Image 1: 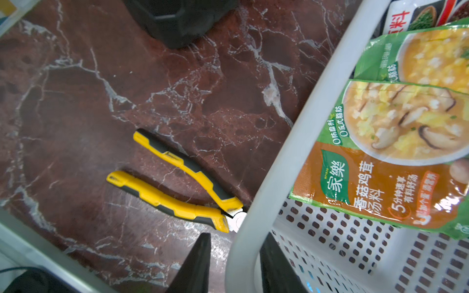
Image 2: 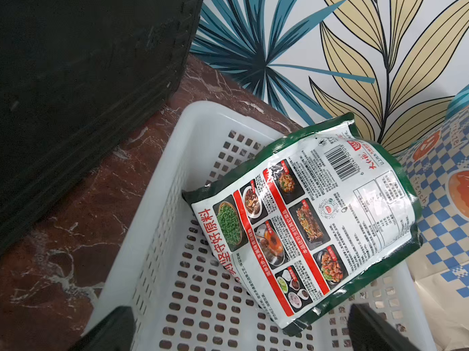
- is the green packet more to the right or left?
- Right
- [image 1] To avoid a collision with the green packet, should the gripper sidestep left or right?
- Left
